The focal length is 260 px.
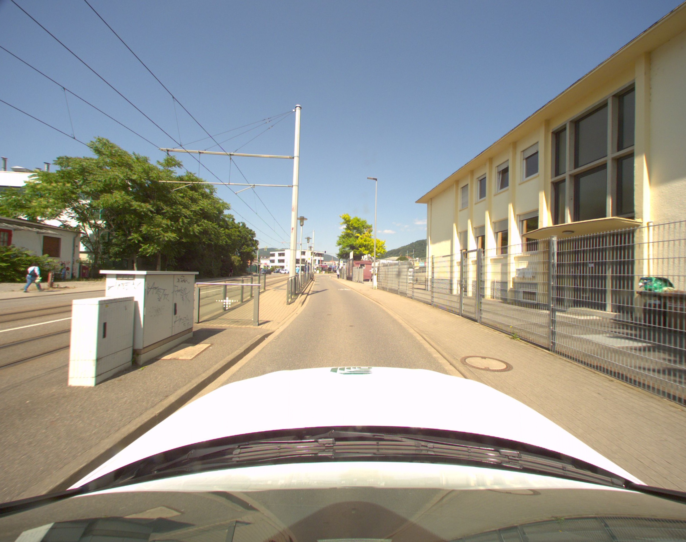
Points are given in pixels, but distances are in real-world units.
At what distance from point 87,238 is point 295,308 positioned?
28360mm

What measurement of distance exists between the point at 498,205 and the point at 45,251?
32247 millimetres

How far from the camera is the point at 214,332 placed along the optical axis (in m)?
5.70

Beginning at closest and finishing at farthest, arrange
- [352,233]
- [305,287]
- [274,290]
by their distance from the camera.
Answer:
[274,290], [305,287], [352,233]

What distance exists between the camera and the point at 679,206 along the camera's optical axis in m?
6.18

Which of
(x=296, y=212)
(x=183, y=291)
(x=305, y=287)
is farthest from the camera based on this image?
(x=305, y=287)

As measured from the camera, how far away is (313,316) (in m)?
8.52

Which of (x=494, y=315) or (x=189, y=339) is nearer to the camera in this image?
(x=189, y=339)

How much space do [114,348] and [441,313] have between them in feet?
27.4

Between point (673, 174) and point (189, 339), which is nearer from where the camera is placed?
point (189, 339)

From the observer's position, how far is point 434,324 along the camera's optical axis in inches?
285

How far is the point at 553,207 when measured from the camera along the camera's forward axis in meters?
9.62

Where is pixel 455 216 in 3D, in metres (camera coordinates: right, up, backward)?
(6.77, 3.31, -16.13)

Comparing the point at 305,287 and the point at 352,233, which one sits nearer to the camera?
the point at 305,287

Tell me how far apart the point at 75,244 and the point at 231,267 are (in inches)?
990

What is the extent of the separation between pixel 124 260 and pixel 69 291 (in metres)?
17.7

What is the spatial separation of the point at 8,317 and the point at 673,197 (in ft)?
56.3

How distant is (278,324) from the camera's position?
7106mm

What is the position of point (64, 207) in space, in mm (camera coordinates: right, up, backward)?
(-23749, 5134, -21512)

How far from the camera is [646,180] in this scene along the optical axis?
268 inches

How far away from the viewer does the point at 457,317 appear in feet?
26.3

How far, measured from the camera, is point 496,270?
12539mm

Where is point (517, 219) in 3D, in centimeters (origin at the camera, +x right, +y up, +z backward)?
(747, 219, -1133)
